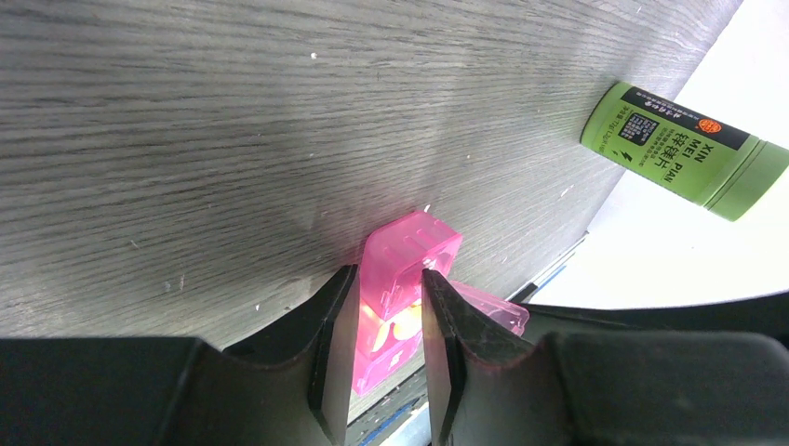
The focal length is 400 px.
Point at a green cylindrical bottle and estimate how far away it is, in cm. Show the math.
Pixel: (700, 157)
Endpoints: (665, 188), (702, 115)
Span in pixels = √((702 - 665)² + (188 - 115)²) = 82 px
Real span ≈ 4.8 cm
Depth = focal length · real span / span in pixels = 400 · 4.8 / 82 = 23.4 cm
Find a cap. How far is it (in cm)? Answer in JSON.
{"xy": [765, 163], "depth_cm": 22.0}
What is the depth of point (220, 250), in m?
0.10
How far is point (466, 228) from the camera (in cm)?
22.5
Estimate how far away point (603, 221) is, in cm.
66.0
